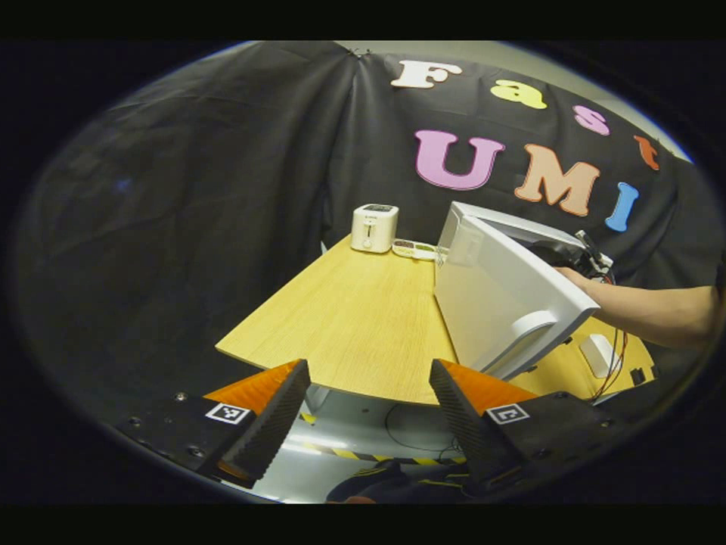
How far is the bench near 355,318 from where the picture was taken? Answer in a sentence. The distance between the lens and the bench near 355,318 is 44.0 centimetres.
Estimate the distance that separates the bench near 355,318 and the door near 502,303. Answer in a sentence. Taking depth into account, the bench near 355,318 and the door near 502,303 are 26.5 centimetres apart.
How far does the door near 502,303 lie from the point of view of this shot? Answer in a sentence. Along the camera's viewing axis, the door near 502,303 is 26.0 centimetres out.
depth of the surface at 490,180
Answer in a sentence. As far as I can tell, the surface at 490,180 is 71.2 centimetres from the camera.
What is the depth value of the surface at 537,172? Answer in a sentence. The z-distance from the camera to the surface at 537,172 is 63.4 centimetres.
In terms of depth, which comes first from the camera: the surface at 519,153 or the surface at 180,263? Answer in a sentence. Comparing how far the surface at 519,153 and the surface at 180,263 are from the camera, the nearer is the surface at 180,263.
